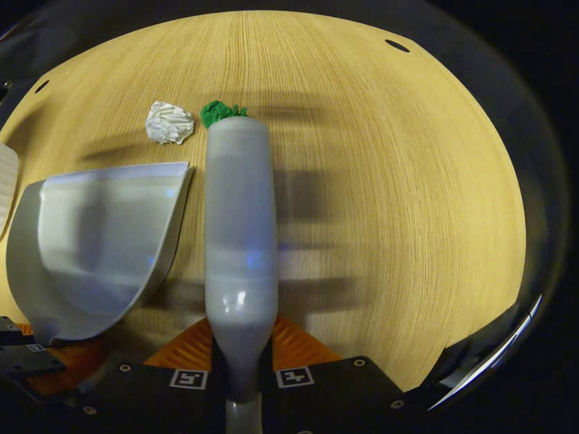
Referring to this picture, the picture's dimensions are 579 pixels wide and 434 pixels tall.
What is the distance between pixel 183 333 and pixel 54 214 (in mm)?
194

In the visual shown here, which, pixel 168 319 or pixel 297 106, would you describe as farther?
pixel 297 106

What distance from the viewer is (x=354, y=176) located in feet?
0.566

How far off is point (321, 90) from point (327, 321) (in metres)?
0.234

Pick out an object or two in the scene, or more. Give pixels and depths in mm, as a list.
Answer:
- green scrap (216, 109): 148 mm

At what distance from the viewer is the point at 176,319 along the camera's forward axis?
132 mm

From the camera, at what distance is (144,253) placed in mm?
137

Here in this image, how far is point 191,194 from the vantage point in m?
0.154

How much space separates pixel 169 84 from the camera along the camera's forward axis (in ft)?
0.559

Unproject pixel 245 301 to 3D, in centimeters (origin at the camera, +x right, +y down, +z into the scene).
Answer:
(-1.8, 4.2, 8.9)

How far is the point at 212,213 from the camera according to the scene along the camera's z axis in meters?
0.099

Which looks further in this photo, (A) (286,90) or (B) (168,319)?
(A) (286,90)

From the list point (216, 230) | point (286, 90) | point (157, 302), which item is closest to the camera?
point (216, 230)

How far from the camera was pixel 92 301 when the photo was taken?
0.119 metres

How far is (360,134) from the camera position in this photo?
0.183 meters

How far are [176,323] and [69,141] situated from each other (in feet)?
0.859

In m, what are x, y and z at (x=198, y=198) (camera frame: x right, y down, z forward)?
(-0.067, -0.016, 0.154)

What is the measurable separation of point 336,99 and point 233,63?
4.86 inches
